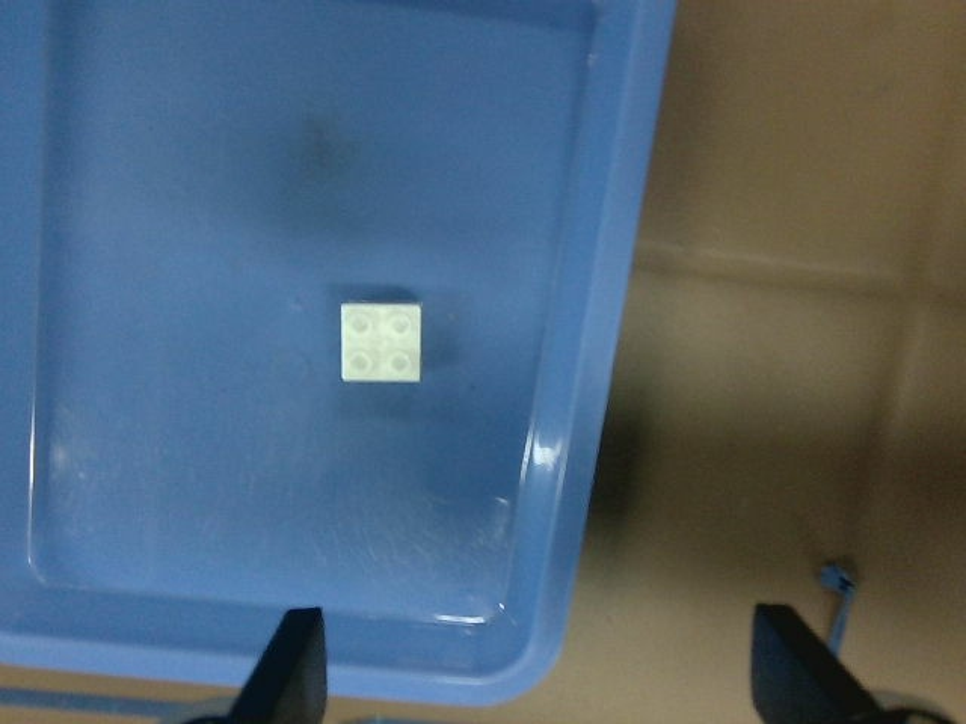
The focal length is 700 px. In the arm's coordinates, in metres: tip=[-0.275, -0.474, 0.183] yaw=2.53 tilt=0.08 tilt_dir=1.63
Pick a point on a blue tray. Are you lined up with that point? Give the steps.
Blue tray: pixel (227, 172)
Where the gripper would land: (492, 418)
Offset right in the image: about -0.120 m
Offset up in the image: about 0.116 m
Image right, in the arm's axes = (cos(yaw), sin(yaw)) = (cos(2.53), sin(2.53)) = (-0.819, 0.574)
Image up, in the arm's axes = (-sin(yaw), cos(yaw)) = (-0.574, -0.819)
Move = offset right * image right + offset up * image up = -0.120 * (-0.819, 0.574) + 0.116 * (-0.574, -0.819) = (0.032, -0.164) m
Target = tip + move = (-0.275, -0.474) + (0.032, -0.164) = (-0.243, -0.638) m
Distance to move = sqrt(0.032^2 + (-0.164)^2) = 0.167 m
Lined up (within 0.02 m)? 0.167 >= 0.02, so no
